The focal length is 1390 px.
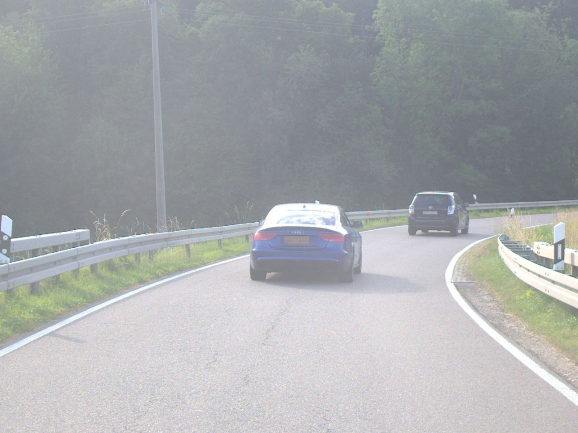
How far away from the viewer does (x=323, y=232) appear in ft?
75.7

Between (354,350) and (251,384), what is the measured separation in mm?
2726

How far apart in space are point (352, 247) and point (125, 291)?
13.8 ft

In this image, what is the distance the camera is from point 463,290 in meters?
23.7

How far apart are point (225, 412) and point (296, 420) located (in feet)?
2.14

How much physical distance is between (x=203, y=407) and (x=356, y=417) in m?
1.23

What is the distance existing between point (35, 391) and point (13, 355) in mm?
2498

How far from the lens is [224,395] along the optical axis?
36.9ft

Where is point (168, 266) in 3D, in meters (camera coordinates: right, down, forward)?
(-2.30, 0.94, 26.50)

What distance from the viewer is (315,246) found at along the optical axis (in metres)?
23.2

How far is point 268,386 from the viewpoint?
468 inches

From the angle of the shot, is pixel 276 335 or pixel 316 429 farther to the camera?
pixel 276 335

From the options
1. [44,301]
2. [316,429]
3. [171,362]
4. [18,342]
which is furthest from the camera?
[44,301]

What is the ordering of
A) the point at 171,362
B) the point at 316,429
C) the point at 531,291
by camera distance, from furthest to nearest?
the point at 531,291 → the point at 171,362 → the point at 316,429

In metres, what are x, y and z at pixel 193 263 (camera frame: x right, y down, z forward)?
(-1.95, 0.95, 28.46)

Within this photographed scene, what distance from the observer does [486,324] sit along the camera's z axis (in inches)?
695

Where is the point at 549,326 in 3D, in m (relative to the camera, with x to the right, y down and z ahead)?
(3.17, 1.33, 16.84)

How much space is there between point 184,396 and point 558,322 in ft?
23.0

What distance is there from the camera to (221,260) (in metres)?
30.5

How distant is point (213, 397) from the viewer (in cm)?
1120

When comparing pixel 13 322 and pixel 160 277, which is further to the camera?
pixel 160 277

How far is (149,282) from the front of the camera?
75.9ft

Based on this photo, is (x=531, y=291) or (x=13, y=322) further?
(x=531, y=291)
